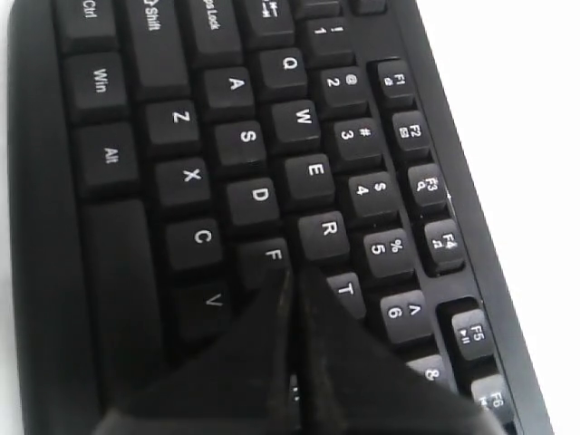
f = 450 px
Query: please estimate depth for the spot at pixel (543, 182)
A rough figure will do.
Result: roughly 18 cm
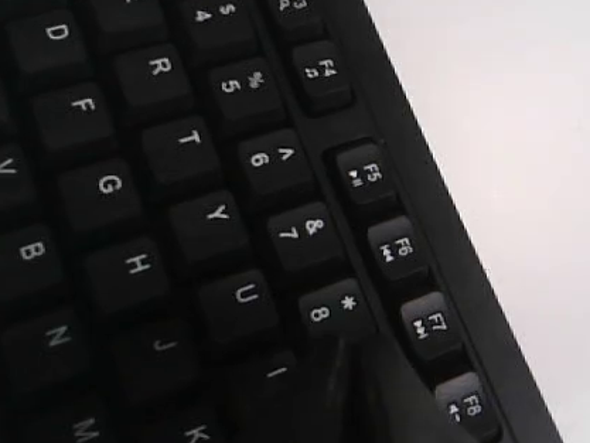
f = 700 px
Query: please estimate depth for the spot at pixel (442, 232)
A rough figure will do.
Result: roughly 16 cm
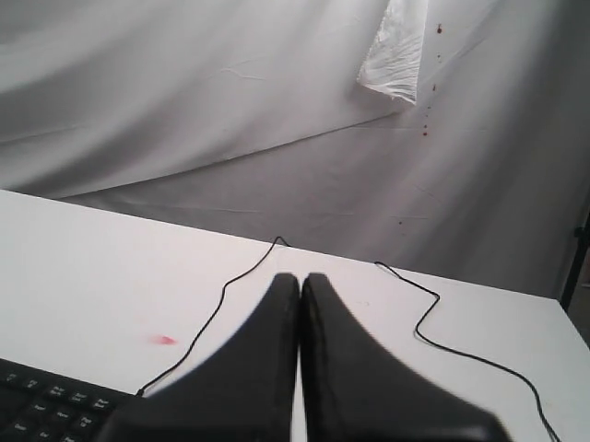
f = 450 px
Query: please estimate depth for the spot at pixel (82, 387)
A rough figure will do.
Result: roughly 37 cm
